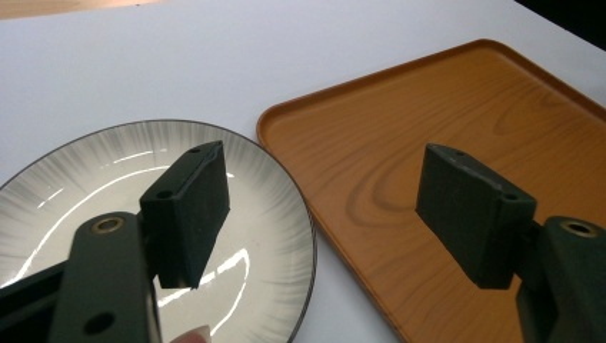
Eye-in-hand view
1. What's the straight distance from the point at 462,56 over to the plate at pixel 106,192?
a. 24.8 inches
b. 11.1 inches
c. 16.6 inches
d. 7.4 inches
c
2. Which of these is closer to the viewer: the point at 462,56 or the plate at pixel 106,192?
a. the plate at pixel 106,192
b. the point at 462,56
a
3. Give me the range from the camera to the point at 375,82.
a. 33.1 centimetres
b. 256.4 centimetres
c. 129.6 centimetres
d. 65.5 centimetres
a
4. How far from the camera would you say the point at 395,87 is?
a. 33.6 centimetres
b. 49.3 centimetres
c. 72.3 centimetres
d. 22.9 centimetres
a
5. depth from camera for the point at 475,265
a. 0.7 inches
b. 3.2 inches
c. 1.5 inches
b
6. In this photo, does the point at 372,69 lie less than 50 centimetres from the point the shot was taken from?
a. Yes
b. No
a
